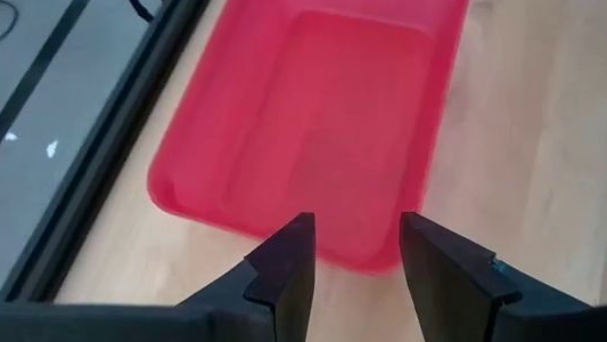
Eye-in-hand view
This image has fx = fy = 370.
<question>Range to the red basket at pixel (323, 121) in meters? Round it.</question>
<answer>0.24</answer>
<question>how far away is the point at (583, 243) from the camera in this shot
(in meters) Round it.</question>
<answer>0.19</answer>
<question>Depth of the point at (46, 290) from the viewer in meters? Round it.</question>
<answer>0.23</answer>
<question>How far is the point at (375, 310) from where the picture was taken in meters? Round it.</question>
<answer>0.20</answer>
